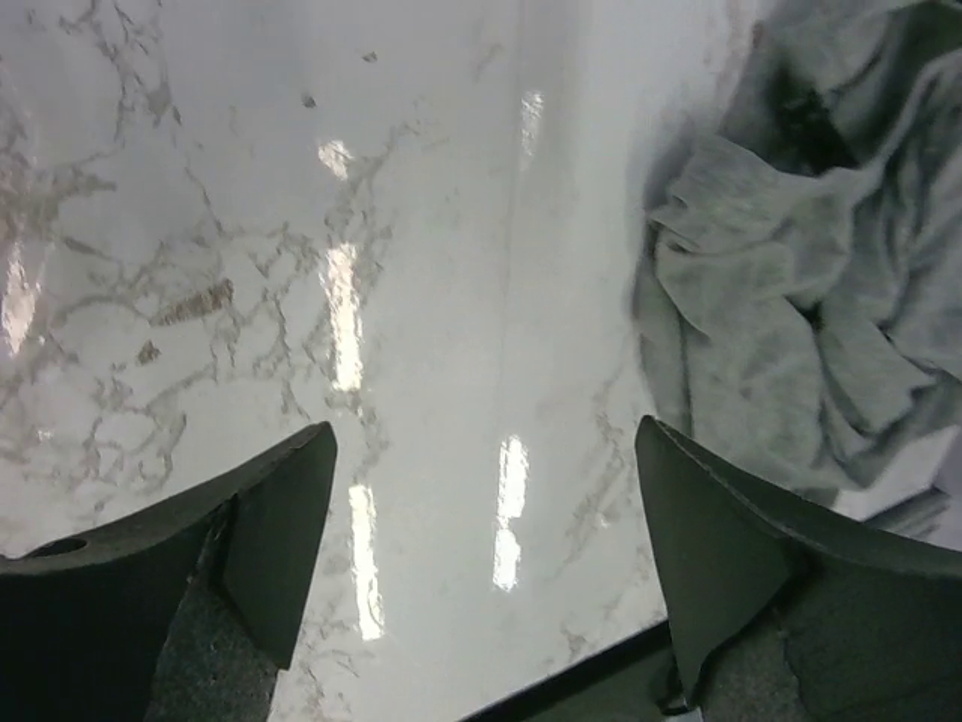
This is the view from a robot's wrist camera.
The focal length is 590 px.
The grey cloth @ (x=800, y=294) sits 218 mm from the gripper's fingertips.
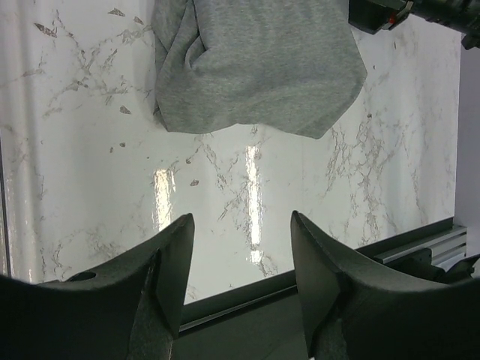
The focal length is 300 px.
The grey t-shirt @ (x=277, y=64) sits 237 mm from the gripper's fingertips.
